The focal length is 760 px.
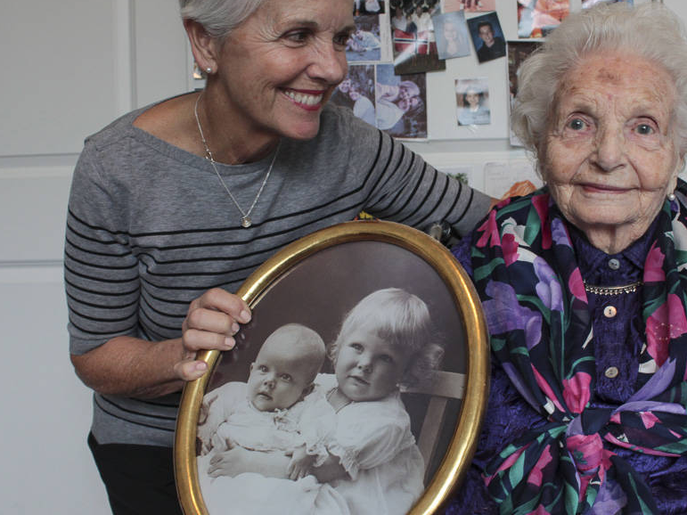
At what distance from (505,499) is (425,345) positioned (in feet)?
0.93

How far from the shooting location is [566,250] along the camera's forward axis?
1179 mm

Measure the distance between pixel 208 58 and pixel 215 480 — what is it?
2.21 ft

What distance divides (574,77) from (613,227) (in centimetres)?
24

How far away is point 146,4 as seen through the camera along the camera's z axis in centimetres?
200

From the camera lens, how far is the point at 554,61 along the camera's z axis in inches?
47.5

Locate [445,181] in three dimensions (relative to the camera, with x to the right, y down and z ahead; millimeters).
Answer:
(196, -147, 1449)

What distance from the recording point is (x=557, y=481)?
1060 mm

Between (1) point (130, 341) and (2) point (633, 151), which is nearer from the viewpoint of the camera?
(2) point (633, 151)

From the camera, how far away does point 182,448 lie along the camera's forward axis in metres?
1.10

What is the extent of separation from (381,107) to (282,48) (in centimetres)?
76

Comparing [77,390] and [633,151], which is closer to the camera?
[633,151]

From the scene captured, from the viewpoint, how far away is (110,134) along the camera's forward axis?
53.7 inches

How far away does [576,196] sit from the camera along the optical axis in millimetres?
1143

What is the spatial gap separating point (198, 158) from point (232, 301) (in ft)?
1.12

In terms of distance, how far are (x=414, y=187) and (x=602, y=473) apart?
2.05 feet

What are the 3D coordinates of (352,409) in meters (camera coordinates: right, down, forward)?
(0.01, 0.20, 1.01)

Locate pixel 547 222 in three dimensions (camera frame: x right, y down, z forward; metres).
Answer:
(0.34, -0.06, 1.25)

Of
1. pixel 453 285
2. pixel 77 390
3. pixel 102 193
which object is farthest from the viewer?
pixel 77 390

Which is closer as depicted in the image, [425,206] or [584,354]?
[584,354]

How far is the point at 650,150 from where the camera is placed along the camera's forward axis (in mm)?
1101

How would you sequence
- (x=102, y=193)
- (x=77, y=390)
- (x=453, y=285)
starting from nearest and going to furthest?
1. (x=453, y=285)
2. (x=102, y=193)
3. (x=77, y=390)

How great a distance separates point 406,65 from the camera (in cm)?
190
